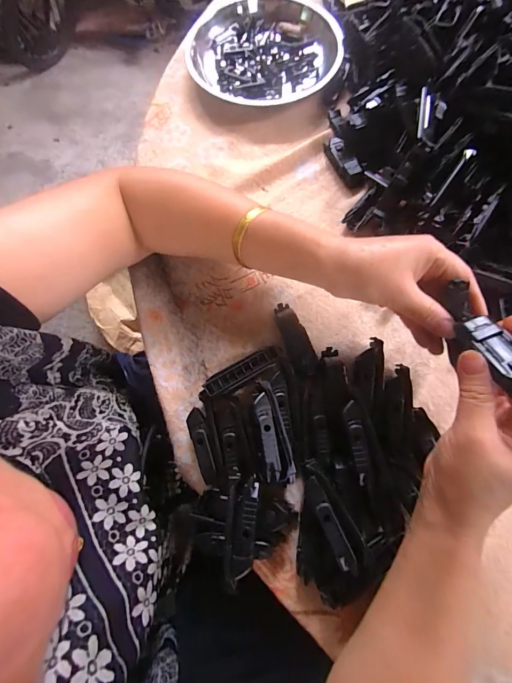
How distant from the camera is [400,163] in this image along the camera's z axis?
1.051 ft

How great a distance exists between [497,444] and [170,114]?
0.460m

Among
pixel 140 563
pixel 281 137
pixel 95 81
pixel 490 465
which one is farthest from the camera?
pixel 95 81

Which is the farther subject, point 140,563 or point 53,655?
point 140,563

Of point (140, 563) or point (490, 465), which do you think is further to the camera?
point (140, 563)

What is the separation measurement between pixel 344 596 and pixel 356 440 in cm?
11.5

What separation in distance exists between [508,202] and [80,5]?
197.8 centimetres

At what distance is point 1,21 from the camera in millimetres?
1310

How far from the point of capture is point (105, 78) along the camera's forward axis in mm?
1416

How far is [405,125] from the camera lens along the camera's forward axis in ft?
1.064

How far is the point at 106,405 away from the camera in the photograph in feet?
1.016

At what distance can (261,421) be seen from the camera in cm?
26.4

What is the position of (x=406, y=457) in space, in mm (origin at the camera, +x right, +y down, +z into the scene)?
(128, 98, 279)

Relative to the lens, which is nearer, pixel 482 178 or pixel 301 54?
pixel 482 178

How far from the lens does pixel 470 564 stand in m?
0.204

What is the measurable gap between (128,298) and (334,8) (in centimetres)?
80.5

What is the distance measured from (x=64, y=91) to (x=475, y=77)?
5.730 ft

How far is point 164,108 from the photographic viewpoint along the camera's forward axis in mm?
394

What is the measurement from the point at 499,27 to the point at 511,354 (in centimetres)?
31.5

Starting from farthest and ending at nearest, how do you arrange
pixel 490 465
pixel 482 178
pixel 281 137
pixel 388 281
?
pixel 281 137, pixel 482 178, pixel 388 281, pixel 490 465

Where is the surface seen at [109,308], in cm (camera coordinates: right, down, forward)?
(-44.3, -10.1, 99.6)

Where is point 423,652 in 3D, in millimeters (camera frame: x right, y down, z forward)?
(108, 200, 216)

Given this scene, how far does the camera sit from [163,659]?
252 millimetres
